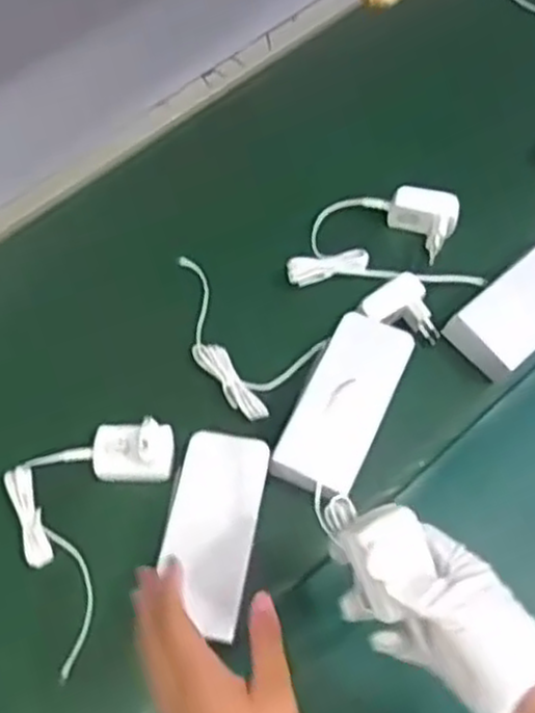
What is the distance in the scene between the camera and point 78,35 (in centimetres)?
78.4

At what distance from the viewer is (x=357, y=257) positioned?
0.696 meters

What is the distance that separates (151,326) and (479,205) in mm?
327

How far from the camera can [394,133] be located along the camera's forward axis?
752 mm

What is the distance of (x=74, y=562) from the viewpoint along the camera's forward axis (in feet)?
2.016

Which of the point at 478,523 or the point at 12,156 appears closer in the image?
the point at 478,523

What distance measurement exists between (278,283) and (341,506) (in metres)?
0.294

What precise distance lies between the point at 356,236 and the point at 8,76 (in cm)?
37.3

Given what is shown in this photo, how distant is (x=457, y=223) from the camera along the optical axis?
71.8 cm

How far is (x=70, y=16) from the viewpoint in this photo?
77.2cm

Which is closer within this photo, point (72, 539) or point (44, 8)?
point (72, 539)

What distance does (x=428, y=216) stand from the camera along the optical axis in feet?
2.285

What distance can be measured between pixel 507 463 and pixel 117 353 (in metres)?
0.346

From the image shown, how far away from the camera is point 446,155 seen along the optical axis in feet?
2.476

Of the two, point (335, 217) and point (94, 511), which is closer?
point (94, 511)

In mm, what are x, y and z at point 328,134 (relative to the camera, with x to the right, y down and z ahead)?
(60, -215, 760)

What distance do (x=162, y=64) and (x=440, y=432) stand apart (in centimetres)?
47.2

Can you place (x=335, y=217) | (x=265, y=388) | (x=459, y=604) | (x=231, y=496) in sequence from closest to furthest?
1. (x=459, y=604)
2. (x=231, y=496)
3. (x=265, y=388)
4. (x=335, y=217)

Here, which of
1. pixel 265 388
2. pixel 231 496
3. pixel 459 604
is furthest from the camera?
pixel 265 388

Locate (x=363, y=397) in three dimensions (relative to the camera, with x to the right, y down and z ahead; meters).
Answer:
(0.075, 0.032, 0.621)

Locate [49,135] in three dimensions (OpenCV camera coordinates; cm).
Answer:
(-22.3, -22.6, 81.0)

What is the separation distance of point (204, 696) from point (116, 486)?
0.221m

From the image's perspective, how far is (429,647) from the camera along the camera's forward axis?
0.460m
